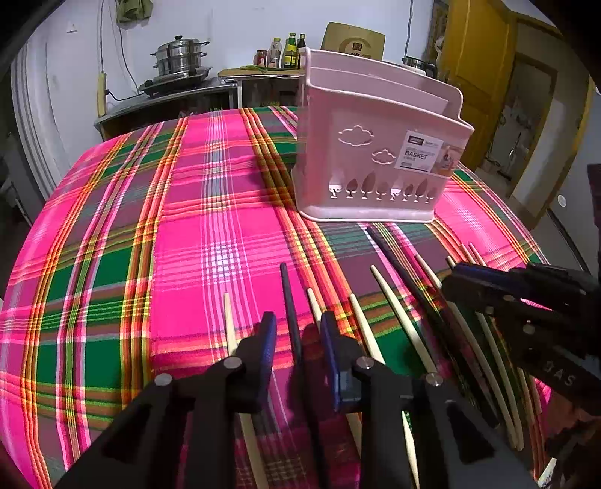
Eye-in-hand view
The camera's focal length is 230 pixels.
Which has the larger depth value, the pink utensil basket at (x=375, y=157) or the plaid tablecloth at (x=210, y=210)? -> plaid tablecloth
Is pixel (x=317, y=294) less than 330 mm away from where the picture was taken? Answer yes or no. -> Yes.
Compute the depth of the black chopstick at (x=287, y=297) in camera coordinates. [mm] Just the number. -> 145
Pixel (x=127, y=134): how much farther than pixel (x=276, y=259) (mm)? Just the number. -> 176
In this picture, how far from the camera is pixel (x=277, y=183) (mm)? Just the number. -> 227
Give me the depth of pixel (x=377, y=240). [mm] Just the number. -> 184
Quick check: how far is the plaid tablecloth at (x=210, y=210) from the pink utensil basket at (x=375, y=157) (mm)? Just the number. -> 145
